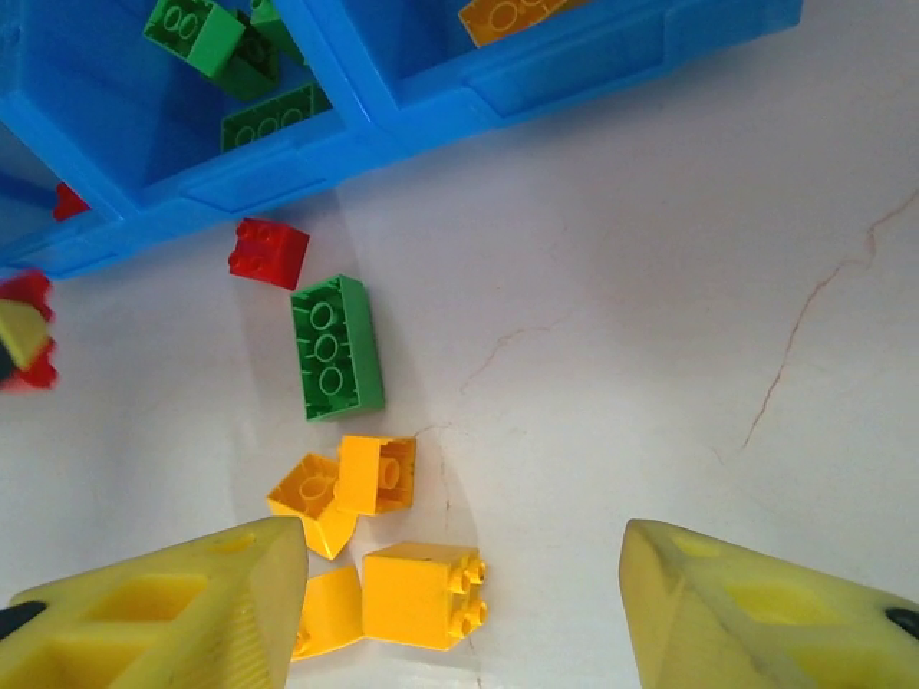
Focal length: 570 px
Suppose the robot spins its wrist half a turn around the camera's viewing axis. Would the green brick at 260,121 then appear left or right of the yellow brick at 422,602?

Right.

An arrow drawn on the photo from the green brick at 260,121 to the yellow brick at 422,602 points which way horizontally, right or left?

Right.

